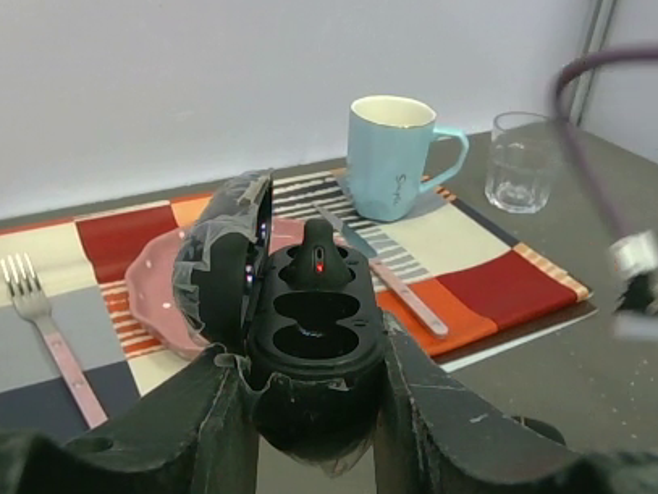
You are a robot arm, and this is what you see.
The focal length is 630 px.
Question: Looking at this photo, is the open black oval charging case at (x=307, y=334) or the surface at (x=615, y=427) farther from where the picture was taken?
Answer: The surface at (x=615, y=427), by depth.

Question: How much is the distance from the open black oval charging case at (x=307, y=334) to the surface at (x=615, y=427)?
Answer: Estimated: 15.4 inches.

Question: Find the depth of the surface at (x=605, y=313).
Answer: Looks like 21.8 inches.

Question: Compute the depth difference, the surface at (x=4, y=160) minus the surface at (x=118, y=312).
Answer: 4.6 inches behind.

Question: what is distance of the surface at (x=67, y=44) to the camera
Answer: 23.4 inches, roughly.

